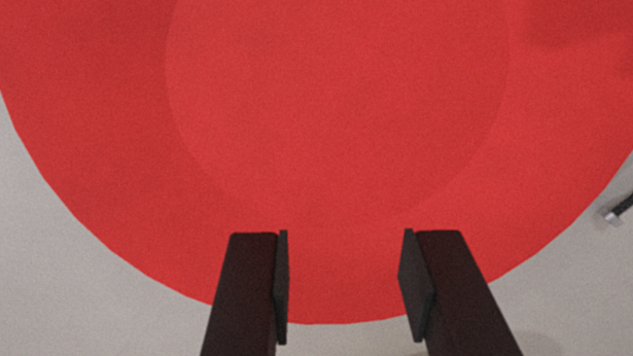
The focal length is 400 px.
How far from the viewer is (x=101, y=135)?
0.153 metres

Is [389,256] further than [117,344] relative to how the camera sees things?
No

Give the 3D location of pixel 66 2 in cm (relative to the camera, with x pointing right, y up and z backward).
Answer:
(-8.0, 5.6, -12.7)

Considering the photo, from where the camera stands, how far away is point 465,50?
0.151 meters

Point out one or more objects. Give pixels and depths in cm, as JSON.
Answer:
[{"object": "bolt", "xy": [623, 206], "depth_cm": 19.0}, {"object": "plate", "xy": [323, 123], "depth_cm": 16.4}]

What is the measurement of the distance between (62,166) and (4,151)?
0.040 m

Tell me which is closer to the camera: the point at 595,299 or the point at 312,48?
the point at 312,48

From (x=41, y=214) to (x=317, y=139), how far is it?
13.6 cm

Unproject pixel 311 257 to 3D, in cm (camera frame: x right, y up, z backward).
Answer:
(-0.2, -4.0, -19.7)

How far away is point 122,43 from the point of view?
140 millimetres

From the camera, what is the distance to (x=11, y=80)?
0.133m

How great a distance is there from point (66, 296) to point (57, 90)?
0.131 meters

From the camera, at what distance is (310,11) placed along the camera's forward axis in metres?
0.141

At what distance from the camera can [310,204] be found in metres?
0.186

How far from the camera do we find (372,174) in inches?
7.02

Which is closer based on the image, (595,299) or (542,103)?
(542,103)

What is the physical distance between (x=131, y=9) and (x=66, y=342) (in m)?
0.205

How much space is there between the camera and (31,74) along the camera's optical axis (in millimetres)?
134
